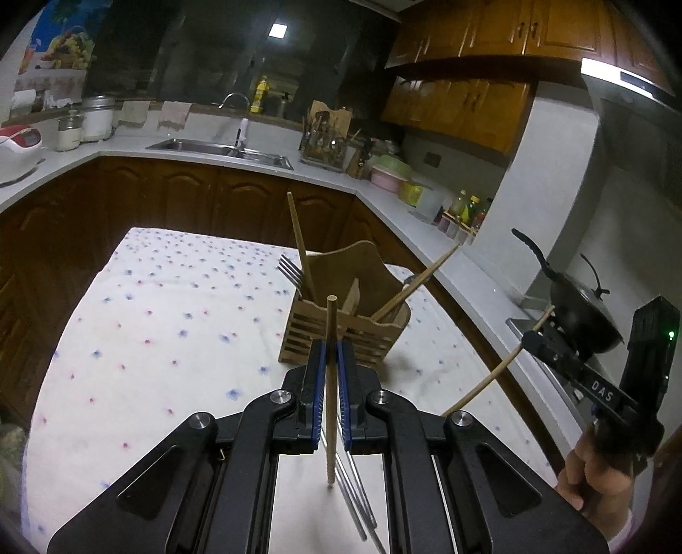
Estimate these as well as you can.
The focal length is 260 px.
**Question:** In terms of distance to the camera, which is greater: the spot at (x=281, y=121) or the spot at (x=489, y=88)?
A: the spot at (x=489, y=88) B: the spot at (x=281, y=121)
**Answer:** B

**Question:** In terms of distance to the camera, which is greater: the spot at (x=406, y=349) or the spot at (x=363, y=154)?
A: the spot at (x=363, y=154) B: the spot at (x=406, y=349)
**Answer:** A

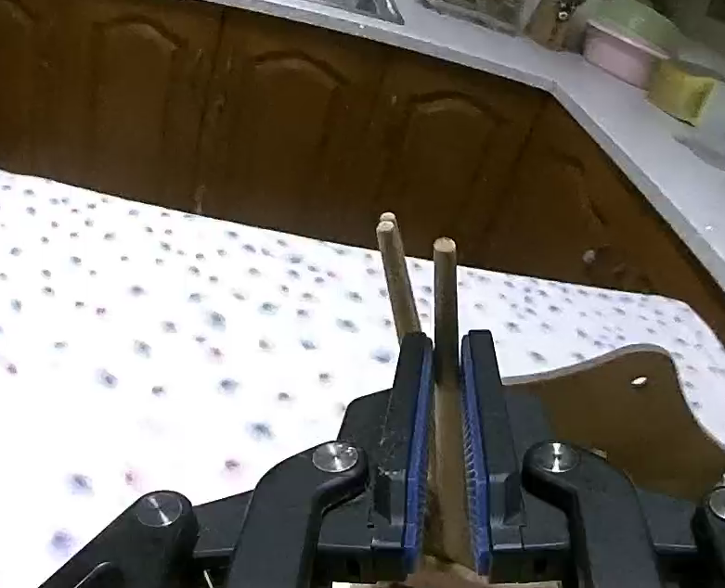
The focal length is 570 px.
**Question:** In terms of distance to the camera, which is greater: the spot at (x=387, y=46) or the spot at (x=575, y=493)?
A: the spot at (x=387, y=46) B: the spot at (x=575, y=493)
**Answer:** A

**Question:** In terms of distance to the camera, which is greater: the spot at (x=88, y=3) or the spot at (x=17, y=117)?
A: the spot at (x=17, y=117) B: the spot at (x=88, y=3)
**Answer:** A

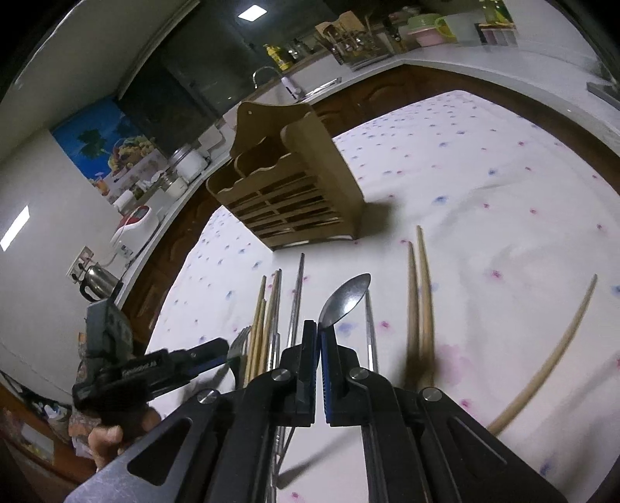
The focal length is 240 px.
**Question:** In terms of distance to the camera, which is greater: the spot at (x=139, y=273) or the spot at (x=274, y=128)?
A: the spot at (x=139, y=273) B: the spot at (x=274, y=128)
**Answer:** A

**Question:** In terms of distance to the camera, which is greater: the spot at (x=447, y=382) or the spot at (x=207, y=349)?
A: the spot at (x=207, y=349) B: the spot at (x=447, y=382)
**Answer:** A

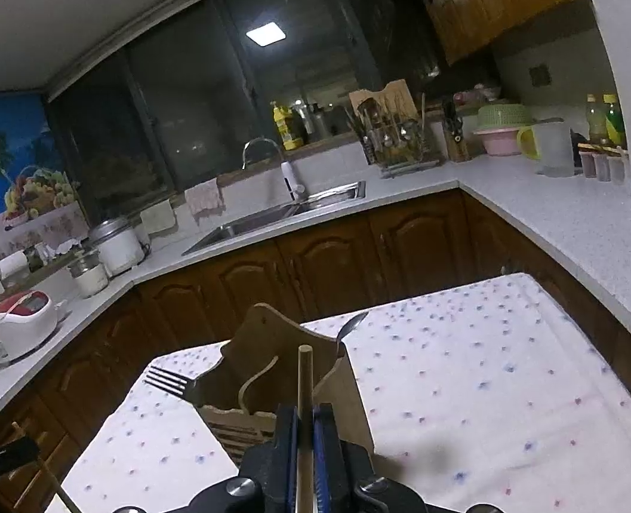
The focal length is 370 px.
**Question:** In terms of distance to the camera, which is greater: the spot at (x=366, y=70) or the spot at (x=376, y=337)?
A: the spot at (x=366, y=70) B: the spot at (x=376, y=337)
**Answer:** A

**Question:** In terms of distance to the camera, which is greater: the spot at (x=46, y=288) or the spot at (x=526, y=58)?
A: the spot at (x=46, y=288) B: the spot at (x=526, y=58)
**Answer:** A

